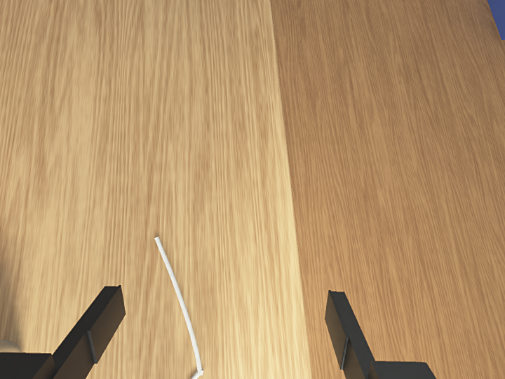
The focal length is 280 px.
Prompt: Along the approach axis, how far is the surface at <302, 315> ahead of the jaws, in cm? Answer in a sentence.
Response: The axial distance from the jaws to the surface at <302, 315> is 21.4 cm.

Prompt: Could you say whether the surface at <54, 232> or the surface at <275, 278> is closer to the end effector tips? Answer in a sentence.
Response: Considering the surface at <54, 232> and the surface at <275, 278>, the one nearest the gripper tips turns out to be the surface at <275, 278>.

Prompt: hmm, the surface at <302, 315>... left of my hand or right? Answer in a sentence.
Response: From the hand's current position, the surface at <302, 315> is to the right.

